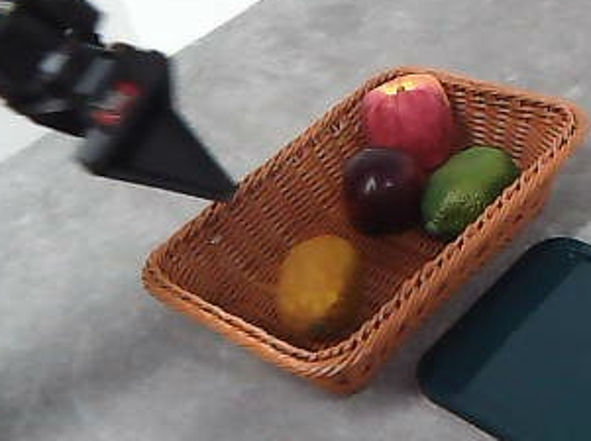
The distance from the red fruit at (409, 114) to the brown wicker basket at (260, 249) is 14.7 cm.
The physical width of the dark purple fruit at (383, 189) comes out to 5.5 cm.
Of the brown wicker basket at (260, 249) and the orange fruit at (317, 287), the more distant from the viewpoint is the brown wicker basket.
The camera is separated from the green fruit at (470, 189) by 59.2 cm.
